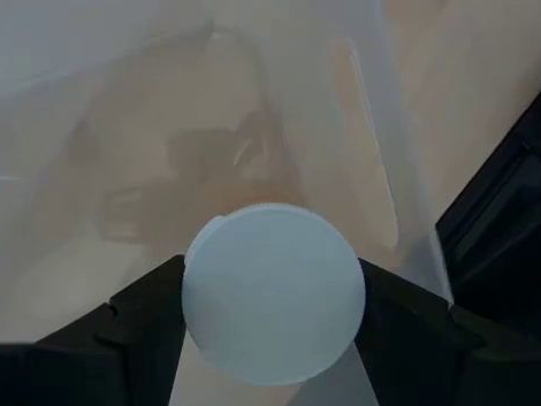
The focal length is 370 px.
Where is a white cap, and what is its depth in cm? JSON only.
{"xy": [273, 281], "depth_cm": 9.1}
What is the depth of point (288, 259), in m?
0.09
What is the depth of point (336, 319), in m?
0.09
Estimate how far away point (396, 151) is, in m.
0.17
